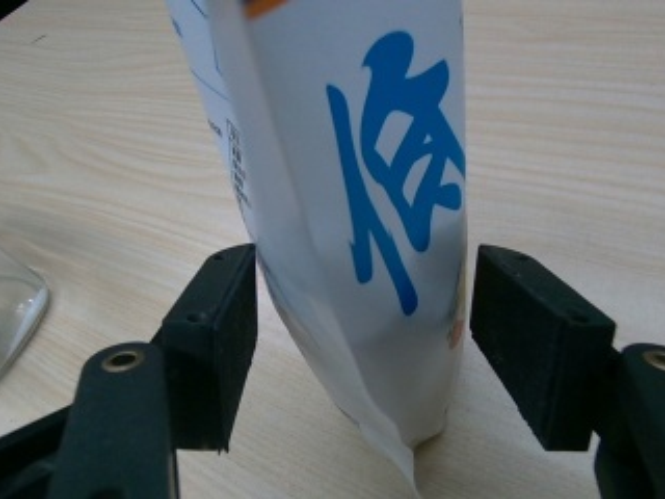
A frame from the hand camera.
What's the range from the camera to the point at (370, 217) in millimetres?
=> 68 mm
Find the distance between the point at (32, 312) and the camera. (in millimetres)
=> 216 mm
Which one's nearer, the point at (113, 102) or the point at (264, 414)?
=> The point at (264, 414)
